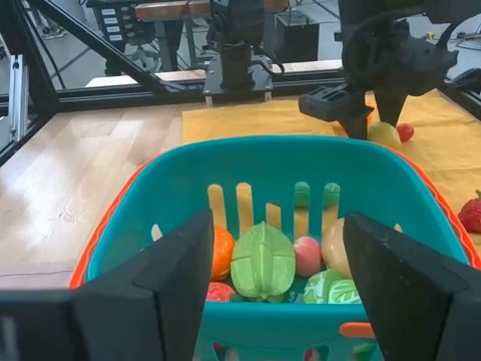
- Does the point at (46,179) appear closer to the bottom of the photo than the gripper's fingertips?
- no
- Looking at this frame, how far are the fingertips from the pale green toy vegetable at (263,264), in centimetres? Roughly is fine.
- roughly 14 centimetres
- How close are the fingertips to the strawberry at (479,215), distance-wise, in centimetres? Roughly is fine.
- roughly 29 centimetres
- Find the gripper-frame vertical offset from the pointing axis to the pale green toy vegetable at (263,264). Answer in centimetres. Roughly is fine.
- 9 centimetres down
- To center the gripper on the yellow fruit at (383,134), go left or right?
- right
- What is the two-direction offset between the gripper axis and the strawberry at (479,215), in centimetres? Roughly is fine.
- 21 centimetres right and 8 centimetres down
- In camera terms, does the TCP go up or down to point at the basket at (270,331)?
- down
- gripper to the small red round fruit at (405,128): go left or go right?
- right
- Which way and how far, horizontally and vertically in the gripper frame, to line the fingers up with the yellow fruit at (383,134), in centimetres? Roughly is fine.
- 15 centimetres right and 3 centimetres down
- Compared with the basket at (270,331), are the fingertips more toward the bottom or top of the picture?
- top
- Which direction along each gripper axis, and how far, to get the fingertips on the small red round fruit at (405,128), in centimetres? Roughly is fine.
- 20 centimetres right, 4 centimetres down and 35 centimetres forward
